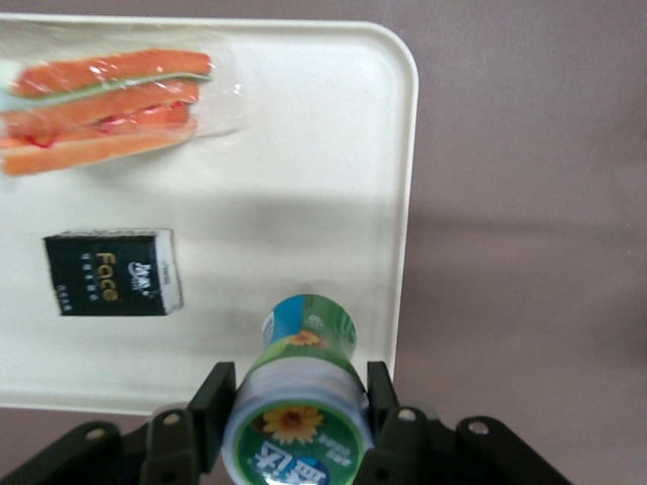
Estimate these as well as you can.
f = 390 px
Along the camera's viewing axis, the green gum @ 301,405 is 13.0 centimeters out.
From the lens, the spot at 114,102 is about 18.0 centimeters away.
Looking through the camera, the spot at 268,66 is about 23.4 centimeters away.
Of the pair the spot at 468,52 and the spot at 493,424, the one farther out is the spot at 468,52.
When the cream-beige tray @ 334,202 and the spot at 400,420 are compared by distance to the camera, the closer is the spot at 400,420.
Measured from the camera, the spot at 387,163 is 24.5 centimeters away.
The spot at 459,106 sits 23.7 centimeters from the camera.
distance from the cream-beige tray @ 334,202 to the green gum @ 301,405 is roughly 14.8 centimeters
